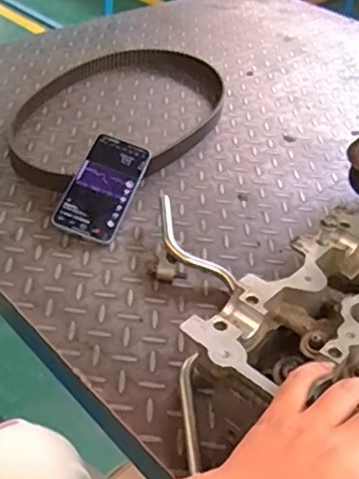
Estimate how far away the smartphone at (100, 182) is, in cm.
73.5
